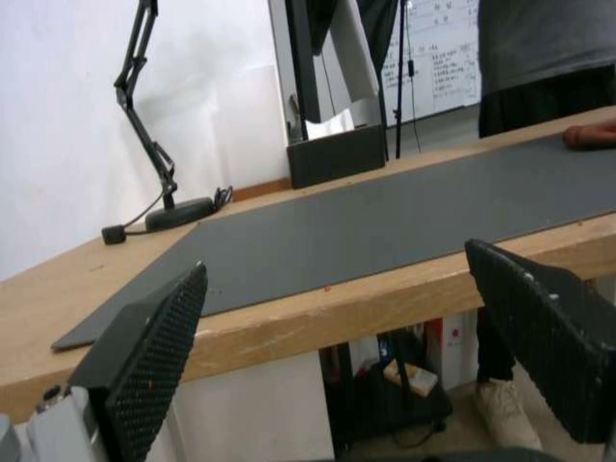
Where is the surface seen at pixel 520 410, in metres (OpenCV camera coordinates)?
(0.725, 0.459, 1.060)

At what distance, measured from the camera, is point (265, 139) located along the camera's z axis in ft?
2.694

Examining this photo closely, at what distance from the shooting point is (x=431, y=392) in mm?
1130

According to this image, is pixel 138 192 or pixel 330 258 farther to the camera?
pixel 138 192

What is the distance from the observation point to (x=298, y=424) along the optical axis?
39.28 inches

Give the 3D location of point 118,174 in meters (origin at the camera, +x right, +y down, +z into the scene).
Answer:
(-0.503, -0.113, 0.828)

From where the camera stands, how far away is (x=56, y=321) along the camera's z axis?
28.2cm

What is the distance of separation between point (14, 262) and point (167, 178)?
20.85 inches

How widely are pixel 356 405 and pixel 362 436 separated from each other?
0.095 meters

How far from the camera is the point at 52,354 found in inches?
8.44

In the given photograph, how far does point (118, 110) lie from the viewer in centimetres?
80.4

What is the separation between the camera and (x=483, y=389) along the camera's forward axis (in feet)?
3.753

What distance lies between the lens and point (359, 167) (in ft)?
2.490

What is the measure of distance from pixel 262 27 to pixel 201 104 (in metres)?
0.217

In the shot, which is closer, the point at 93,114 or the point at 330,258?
the point at 330,258

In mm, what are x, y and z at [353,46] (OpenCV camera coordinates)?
(206, -614, 1388)

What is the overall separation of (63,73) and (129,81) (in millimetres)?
225

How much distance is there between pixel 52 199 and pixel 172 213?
43.2 cm

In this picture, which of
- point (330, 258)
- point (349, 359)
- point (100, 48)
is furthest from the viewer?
point (349, 359)

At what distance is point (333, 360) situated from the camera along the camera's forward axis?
1216 mm

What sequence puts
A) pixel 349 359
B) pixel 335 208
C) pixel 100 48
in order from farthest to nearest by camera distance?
pixel 349 359 > pixel 100 48 > pixel 335 208

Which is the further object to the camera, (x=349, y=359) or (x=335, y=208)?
(x=349, y=359)

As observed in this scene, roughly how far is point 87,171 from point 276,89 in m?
0.524
